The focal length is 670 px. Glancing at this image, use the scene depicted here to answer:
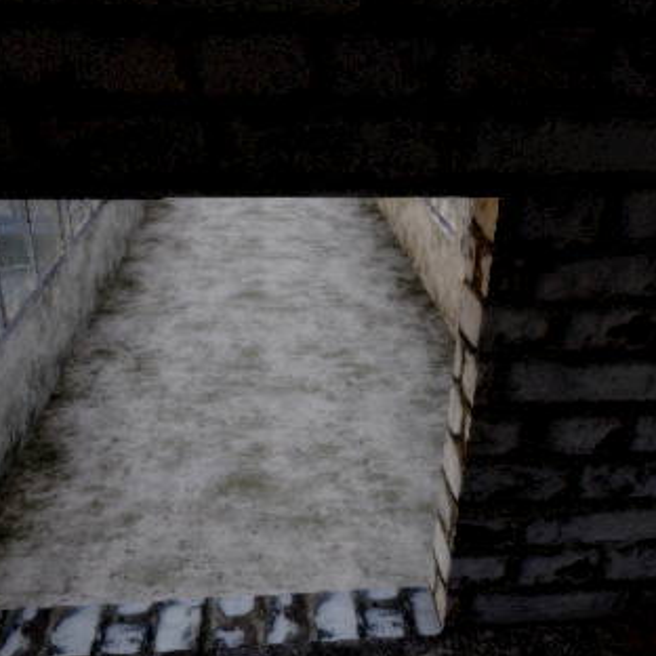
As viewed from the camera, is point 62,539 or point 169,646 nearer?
point 169,646

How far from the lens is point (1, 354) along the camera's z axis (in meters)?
4.27

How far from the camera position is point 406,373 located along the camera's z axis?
5685 mm

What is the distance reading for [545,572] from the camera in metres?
3.26

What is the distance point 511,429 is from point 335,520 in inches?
63.0

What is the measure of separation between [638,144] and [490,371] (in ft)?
3.28

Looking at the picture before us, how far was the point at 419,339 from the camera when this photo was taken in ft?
20.5

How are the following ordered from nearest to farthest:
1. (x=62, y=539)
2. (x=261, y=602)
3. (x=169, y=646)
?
(x=169, y=646), (x=261, y=602), (x=62, y=539)

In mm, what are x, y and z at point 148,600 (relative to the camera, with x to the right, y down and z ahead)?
(-931, 1406, 3524)

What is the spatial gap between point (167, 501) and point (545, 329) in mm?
2636

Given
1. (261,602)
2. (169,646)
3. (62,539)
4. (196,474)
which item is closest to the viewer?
(169,646)

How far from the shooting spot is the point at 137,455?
460 centimetres

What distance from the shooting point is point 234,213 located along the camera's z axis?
9.71 metres

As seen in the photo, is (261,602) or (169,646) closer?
(169,646)

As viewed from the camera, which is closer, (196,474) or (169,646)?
(169,646)

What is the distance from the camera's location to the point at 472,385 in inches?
110

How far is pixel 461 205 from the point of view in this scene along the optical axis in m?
5.96

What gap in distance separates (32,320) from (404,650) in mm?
3364

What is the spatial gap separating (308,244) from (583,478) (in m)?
5.95

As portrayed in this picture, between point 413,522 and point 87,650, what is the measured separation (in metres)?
1.89

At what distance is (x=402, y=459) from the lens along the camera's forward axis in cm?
463

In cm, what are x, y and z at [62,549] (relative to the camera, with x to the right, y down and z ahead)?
(-150, 125, 382)

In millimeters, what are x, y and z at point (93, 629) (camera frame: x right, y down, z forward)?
(-1150, 1477, 3343)
